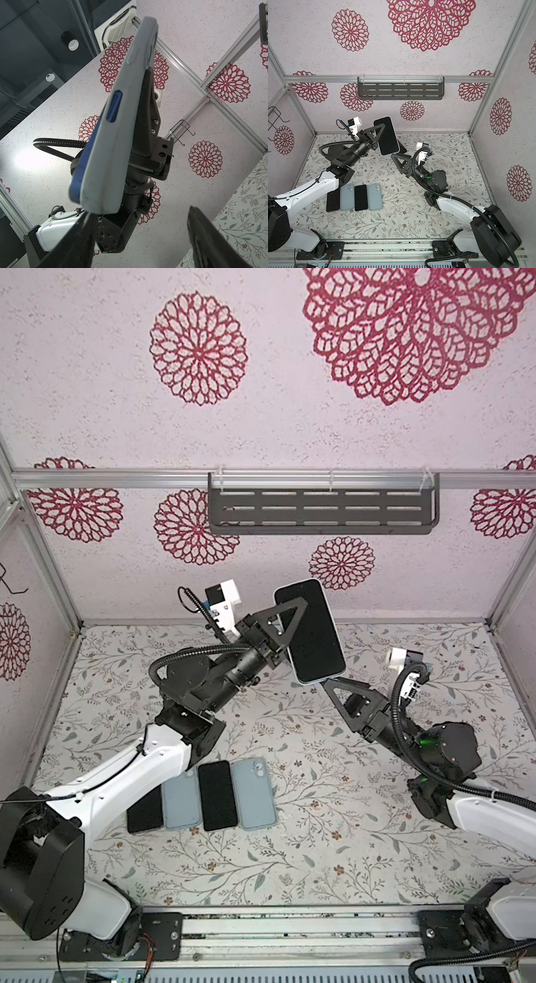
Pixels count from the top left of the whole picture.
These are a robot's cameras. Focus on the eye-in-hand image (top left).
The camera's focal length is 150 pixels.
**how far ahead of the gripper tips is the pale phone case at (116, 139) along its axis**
10 mm

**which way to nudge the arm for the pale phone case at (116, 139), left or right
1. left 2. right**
1. left

